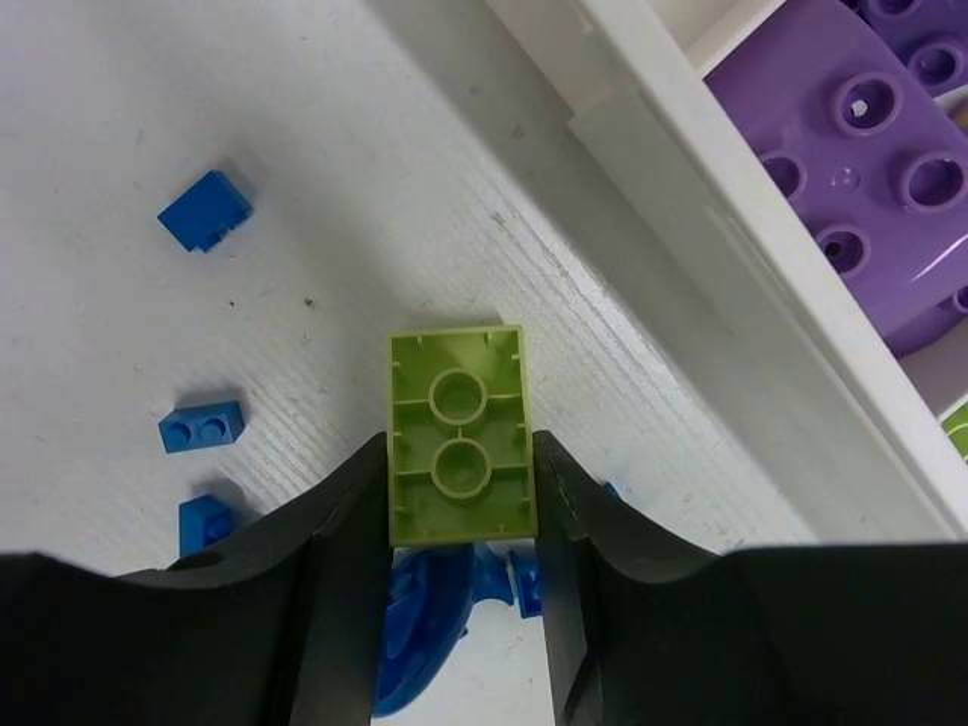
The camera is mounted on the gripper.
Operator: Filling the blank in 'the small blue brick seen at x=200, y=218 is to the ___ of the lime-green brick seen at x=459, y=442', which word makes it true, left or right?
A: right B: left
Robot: B
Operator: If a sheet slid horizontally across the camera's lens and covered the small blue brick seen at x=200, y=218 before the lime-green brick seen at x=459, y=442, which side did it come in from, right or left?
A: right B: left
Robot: B
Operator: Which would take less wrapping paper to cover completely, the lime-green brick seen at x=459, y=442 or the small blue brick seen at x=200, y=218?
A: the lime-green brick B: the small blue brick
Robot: B
